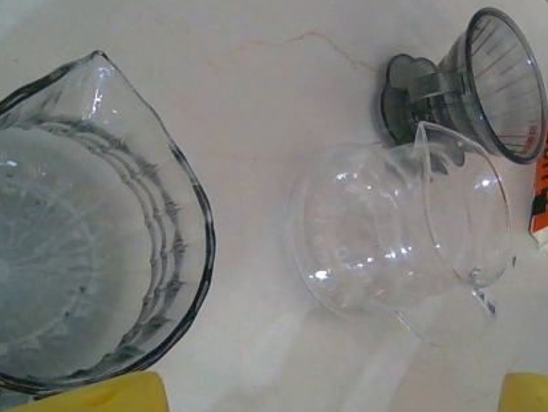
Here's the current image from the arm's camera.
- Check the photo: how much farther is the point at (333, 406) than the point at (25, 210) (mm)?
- Approximately 82 millimeters.
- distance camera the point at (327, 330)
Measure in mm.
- Looks like 307 millimeters.
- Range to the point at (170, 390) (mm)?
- Approximately 244 millimeters.
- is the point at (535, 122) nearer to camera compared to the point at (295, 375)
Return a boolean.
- false
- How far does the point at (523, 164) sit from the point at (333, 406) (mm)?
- I get 193 millimeters.
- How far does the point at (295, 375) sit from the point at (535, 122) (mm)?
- Estimated: 245 millimeters.
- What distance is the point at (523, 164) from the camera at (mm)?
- Approximately 325 millimeters.
